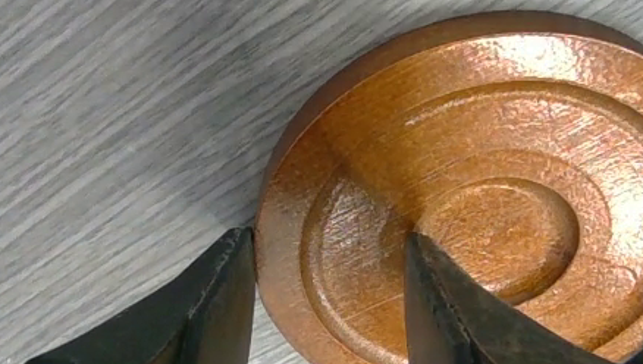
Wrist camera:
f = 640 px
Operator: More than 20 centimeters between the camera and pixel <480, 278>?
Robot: No
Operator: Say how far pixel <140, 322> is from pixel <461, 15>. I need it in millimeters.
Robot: About 82 millimeters
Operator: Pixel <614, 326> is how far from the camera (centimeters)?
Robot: About 16.2 centimeters
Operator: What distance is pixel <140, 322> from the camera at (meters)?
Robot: About 0.090 meters
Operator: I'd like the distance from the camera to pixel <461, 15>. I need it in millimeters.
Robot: About 124 millimeters
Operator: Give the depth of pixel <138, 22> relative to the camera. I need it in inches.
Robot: About 4.9 inches
